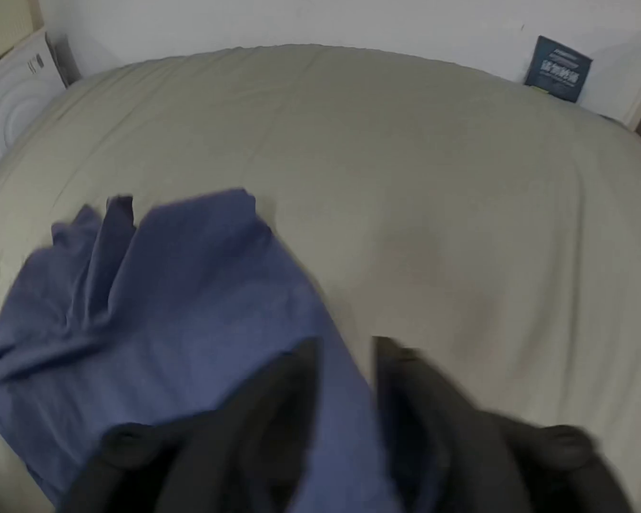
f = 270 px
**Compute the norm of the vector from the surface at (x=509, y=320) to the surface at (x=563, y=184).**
~20.6 cm

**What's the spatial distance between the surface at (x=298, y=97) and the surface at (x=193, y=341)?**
Approximately 34.0 cm.

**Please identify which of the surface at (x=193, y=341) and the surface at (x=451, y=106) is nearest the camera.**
The surface at (x=193, y=341) is nearer.

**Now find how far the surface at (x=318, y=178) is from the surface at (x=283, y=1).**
Somewhere around 59.5 cm.

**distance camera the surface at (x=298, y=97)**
Maybe 34.6 cm.

